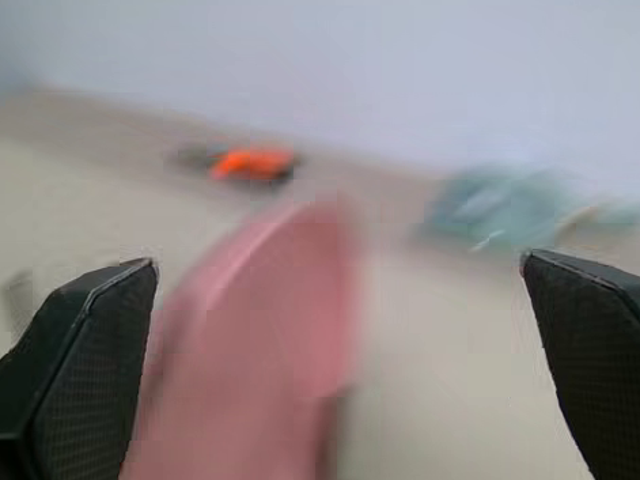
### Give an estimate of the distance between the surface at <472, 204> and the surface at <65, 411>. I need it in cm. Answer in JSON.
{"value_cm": 46.6}

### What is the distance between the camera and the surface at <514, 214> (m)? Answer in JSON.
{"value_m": 0.488}

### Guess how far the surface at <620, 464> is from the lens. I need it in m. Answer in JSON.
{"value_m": 0.074}

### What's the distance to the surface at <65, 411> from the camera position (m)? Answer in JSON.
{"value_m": 0.061}

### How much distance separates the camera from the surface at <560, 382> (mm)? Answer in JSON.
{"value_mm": 92}

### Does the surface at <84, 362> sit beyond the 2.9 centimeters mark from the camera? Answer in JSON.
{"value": true}

